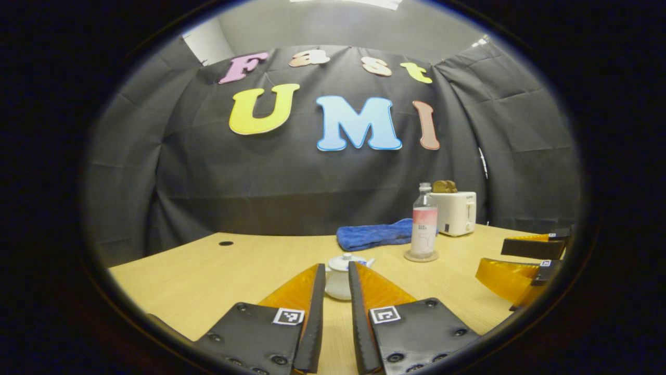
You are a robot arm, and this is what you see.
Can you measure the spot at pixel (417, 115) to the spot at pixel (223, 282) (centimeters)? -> 106.9 centimeters or so.
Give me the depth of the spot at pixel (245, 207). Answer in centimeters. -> About 64.5 centimeters from the camera.
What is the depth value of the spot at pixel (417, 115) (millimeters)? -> It's about 712 millimeters away.
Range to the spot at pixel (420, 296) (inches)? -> Looks like 7.7 inches.
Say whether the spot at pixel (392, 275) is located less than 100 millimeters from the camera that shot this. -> nope
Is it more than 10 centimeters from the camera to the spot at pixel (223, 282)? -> yep
